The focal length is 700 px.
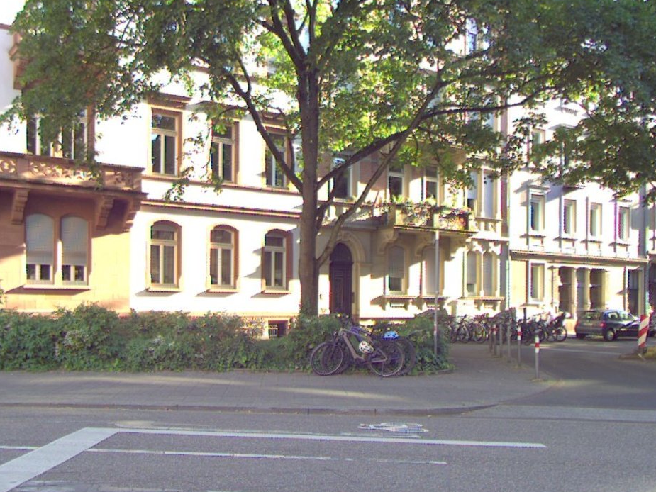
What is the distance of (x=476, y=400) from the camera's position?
1131 cm

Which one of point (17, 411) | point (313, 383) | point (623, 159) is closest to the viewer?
point (17, 411)

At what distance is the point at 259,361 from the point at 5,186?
11.4 m

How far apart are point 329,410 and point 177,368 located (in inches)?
198

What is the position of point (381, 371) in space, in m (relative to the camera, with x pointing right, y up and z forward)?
(1.03, -2.43, 14.17)

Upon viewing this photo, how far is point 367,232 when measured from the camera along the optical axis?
30.4 meters

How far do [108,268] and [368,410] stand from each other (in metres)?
15.0

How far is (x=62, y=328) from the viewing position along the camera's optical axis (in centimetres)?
1452

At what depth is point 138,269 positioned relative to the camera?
23.7 m

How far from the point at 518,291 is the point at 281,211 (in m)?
14.8

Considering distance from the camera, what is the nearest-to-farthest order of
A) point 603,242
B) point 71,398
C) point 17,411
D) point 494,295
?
point 17,411
point 71,398
point 494,295
point 603,242

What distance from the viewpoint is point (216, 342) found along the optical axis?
48.2 feet

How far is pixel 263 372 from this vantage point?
44.9ft

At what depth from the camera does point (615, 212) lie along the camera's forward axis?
42.9 meters

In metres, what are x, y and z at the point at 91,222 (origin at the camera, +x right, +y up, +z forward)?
(-7.86, 0.79, 22.48)

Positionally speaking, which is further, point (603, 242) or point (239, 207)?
point (603, 242)

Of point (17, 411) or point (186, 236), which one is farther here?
point (186, 236)

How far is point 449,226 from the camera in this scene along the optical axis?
104 ft

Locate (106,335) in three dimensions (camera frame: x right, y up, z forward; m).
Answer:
(-4.81, -1.87, 14.65)

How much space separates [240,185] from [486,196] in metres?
14.3

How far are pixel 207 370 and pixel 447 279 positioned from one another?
2111cm

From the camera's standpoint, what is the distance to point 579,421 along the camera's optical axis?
9981 millimetres
